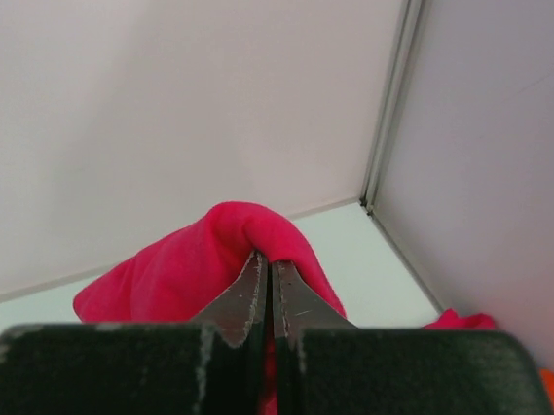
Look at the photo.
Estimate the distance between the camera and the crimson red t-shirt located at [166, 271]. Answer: 15.1 cm
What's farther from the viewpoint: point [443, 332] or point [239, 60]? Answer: Point [239, 60]
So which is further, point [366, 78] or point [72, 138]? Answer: Point [366, 78]
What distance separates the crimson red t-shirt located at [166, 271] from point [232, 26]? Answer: 45.2 cm
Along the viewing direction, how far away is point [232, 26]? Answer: 51.3 cm
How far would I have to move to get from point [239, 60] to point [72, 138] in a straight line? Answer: 26.3 cm
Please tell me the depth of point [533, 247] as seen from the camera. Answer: 51.0 cm
